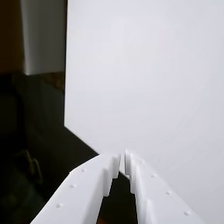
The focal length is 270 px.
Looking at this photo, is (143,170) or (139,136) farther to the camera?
(139,136)

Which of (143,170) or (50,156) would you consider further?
(50,156)

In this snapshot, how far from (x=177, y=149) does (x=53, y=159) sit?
2.449 meters

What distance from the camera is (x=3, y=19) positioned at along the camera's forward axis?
2.258ft

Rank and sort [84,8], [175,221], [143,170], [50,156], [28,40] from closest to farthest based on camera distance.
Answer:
[175,221] < [143,170] < [84,8] < [28,40] < [50,156]

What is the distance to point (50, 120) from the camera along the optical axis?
2.535 m

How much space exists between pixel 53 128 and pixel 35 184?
905 millimetres

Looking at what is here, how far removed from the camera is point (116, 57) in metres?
0.407

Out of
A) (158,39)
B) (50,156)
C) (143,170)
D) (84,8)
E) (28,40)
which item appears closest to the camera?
(143,170)

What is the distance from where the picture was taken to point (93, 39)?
0.444 meters

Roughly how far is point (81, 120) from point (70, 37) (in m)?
0.158

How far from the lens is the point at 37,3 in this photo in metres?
0.690

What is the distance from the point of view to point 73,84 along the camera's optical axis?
0.524 m

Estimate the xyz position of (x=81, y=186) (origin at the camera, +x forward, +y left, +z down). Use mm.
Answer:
(107, 12, 30)

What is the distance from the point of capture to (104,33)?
41.9 centimetres

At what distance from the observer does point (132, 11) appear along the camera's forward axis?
0.363 m

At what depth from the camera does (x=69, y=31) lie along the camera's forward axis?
1.633 feet

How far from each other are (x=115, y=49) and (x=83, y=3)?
105 millimetres

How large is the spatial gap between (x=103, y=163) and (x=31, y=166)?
3.353 metres

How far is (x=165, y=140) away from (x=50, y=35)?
0.516 meters

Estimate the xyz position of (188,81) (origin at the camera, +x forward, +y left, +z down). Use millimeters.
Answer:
(316, -89, -36)

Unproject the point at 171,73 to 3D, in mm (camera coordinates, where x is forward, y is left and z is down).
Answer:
(332, -73, -48)

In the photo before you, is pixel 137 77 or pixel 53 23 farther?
pixel 53 23
